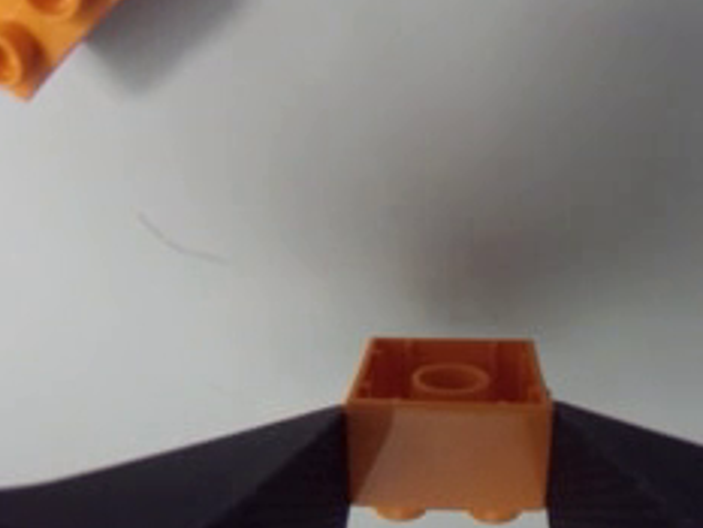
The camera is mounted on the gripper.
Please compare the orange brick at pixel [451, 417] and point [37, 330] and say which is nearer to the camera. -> orange brick at pixel [451, 417]
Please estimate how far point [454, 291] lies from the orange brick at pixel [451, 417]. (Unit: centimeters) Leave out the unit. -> 4.3
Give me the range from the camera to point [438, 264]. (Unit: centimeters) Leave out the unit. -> 13.6
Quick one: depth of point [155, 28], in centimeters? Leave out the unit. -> 10.2
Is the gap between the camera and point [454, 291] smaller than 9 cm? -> No.
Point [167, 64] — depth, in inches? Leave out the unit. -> 4.2
